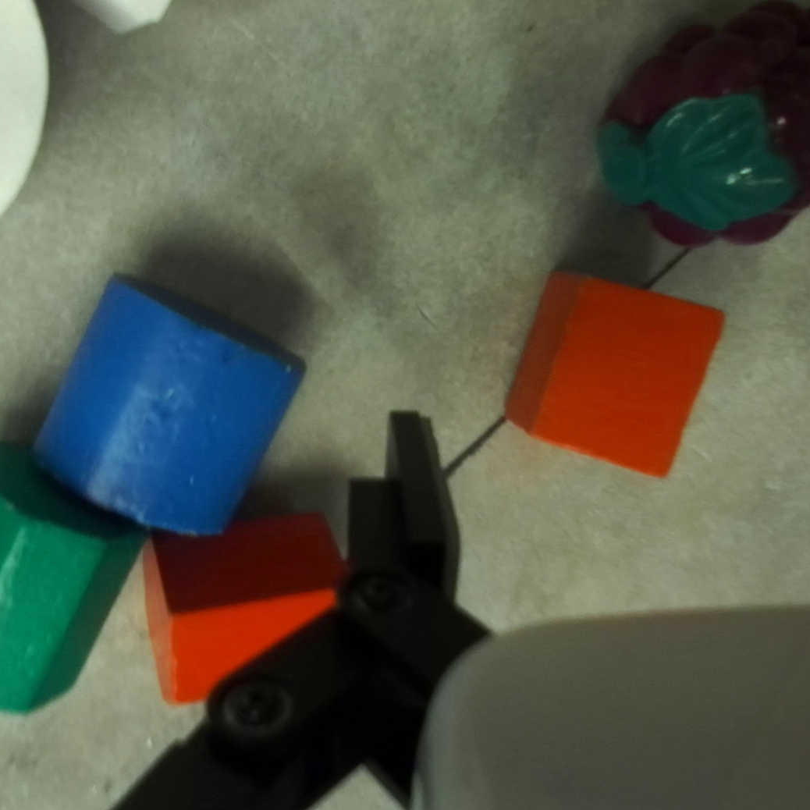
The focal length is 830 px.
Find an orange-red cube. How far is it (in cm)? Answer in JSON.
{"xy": [619, 375], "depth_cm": 18.7}
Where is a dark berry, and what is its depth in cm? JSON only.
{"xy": [742, 125], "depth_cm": 16.3}
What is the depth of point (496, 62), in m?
0.19
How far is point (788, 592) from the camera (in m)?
0.29
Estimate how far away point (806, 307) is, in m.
0.24
